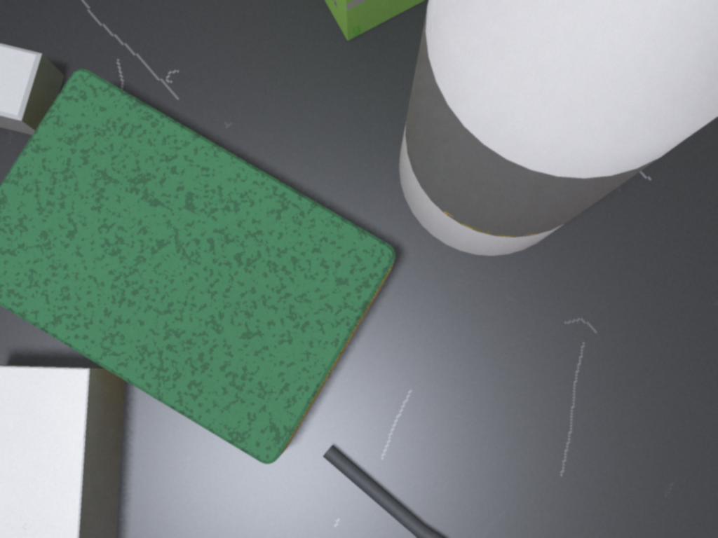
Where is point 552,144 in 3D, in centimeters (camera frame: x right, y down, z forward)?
(3.3, -2.2, 14.6)

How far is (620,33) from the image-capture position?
0.12 metres

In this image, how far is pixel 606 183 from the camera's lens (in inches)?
6.80

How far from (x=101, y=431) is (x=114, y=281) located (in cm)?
4.5

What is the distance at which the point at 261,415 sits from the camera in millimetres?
241

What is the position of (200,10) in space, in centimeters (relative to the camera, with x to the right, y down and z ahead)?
(-5.4, -8.8, 28.8)

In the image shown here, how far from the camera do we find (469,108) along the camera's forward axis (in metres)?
0.15

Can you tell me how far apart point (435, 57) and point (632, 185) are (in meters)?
0.14

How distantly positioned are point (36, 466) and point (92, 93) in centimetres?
10.9

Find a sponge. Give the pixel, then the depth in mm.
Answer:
[181,265], 246 mm

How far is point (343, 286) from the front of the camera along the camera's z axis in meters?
0.24

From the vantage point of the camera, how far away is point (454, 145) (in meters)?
0.18

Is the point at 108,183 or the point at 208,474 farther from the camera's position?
the point at 208,474

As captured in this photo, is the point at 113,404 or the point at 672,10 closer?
the point at 672,10

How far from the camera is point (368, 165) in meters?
0.28

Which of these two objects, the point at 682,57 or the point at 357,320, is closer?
the point at 682,57

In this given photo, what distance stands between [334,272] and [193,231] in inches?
1.70

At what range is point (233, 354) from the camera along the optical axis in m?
0.24
